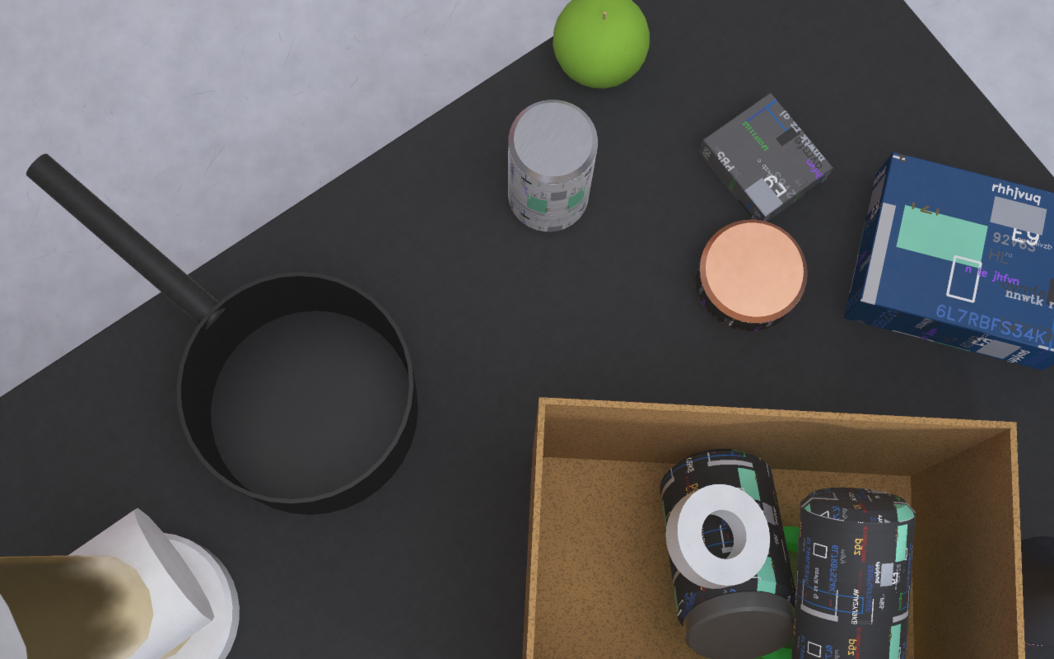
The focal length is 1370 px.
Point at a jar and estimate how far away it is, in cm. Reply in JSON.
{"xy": [749, 603], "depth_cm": 89.3}
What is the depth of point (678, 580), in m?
0.93
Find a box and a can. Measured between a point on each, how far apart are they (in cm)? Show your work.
Box: at (765, 159), depth ≈ 110.2 cm
Can: at (751, 275), depth ≈ 107.2 cm
Gap across the image ≈ 9.6 cm
Depth gap = 110.2 - 107.2 = 3.0 cm
Distance = sqrt(gap across the image^2 + depth gap^2) = sqrt(9.6^2 + 3.0^2) = 10.1 cm
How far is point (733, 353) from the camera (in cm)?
109.3
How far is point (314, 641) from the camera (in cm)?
103.4
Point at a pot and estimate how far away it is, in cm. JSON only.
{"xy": [275, 372], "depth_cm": 107.9}
